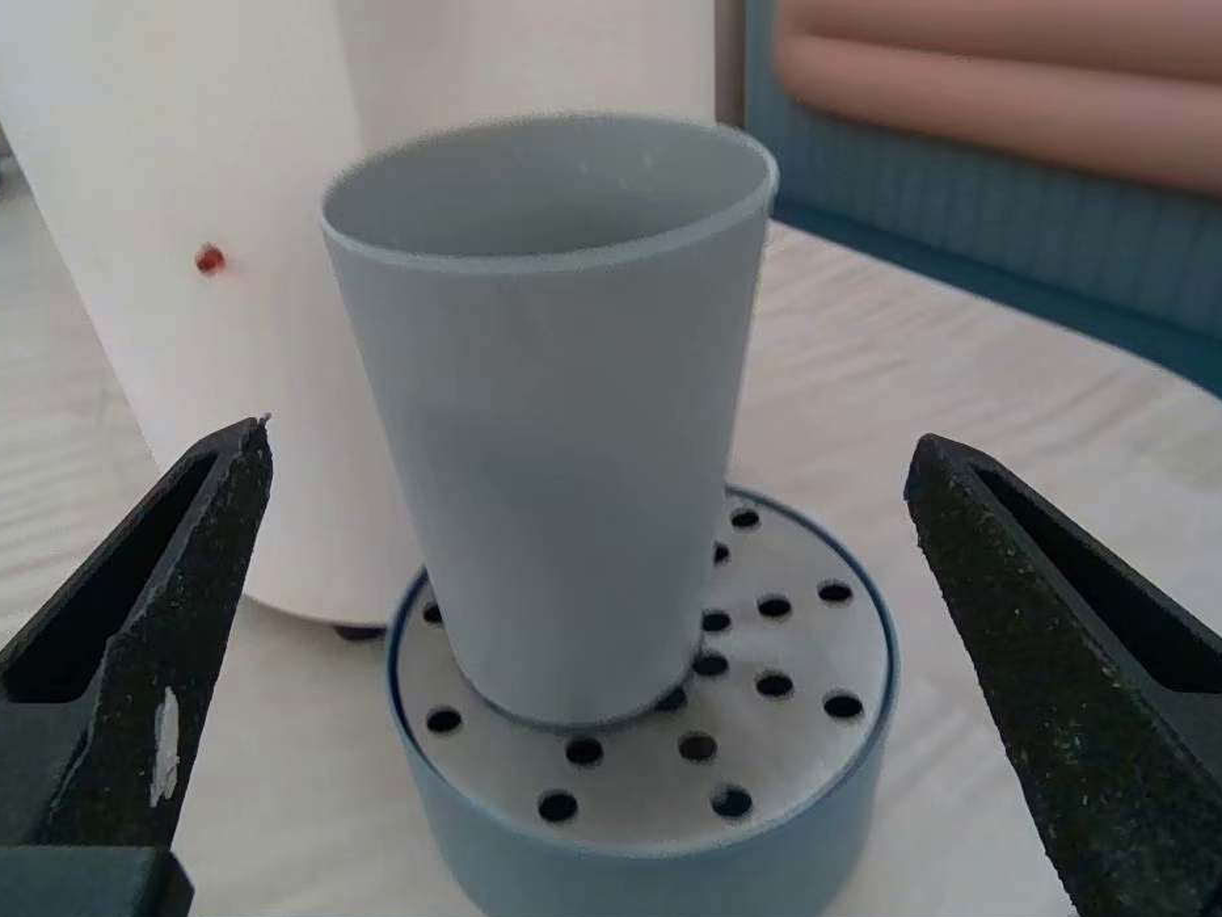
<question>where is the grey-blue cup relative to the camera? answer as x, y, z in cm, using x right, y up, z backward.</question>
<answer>(0.1, 2.3, -12.3)</answer>
